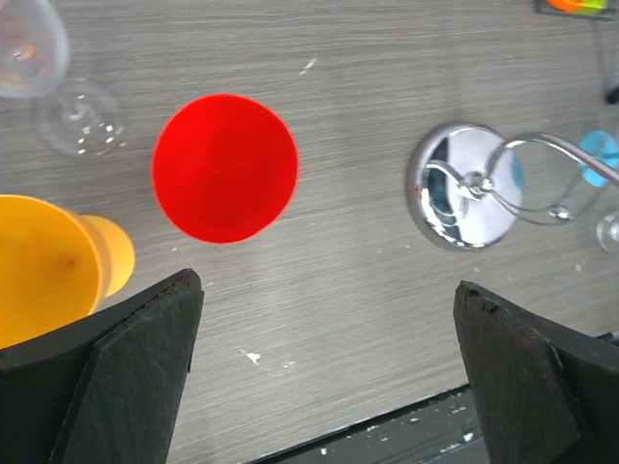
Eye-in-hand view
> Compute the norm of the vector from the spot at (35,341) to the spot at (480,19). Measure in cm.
54.0
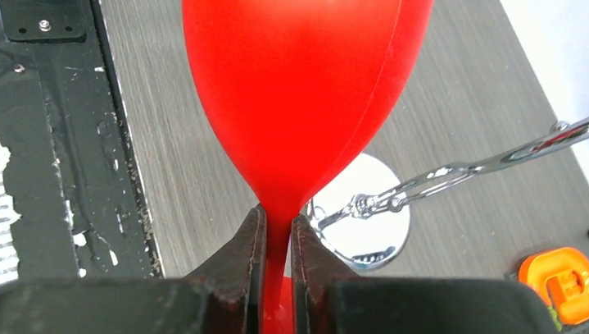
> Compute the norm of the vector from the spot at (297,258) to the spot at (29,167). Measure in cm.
33.0
